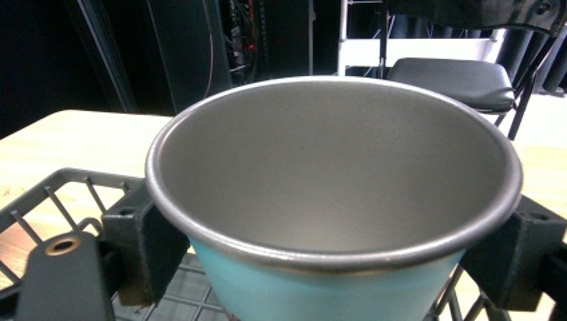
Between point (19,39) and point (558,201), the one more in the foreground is point (558,201).
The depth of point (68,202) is 0.311 metres.
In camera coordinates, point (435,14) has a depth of 0.814 metres.
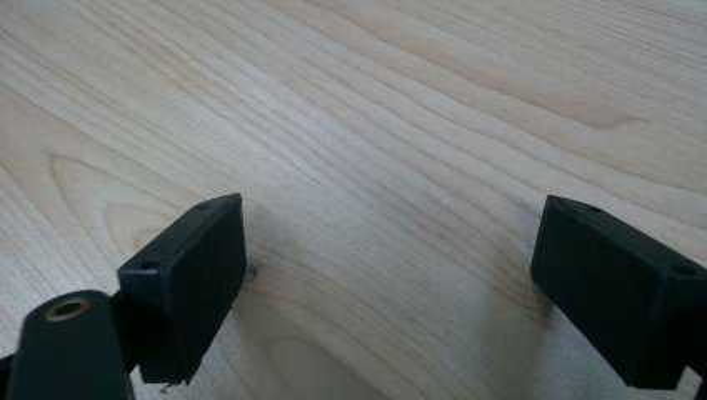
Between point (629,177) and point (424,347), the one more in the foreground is point (424,347).
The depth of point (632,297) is 0.062 metres.
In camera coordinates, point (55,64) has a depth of 0.140 metres.
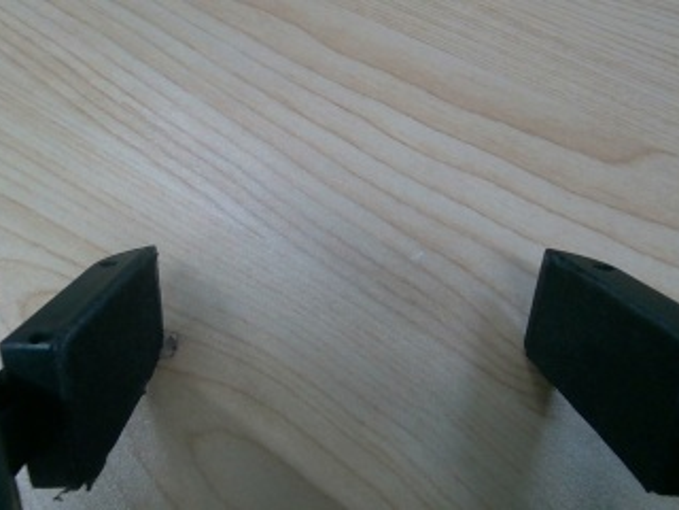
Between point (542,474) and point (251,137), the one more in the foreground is point (542,474).
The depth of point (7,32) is 0.141 metres.
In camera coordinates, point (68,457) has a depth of 0.059 metres.
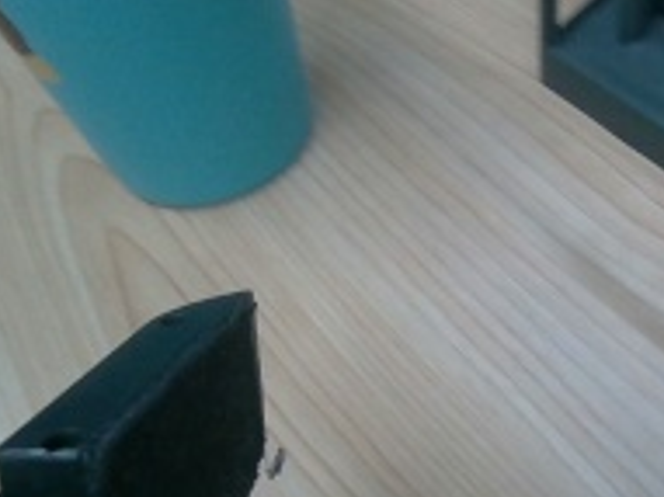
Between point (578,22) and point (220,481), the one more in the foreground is point (220,481).
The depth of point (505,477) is 0.148 metres.
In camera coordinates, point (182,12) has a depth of 0.177 metres.
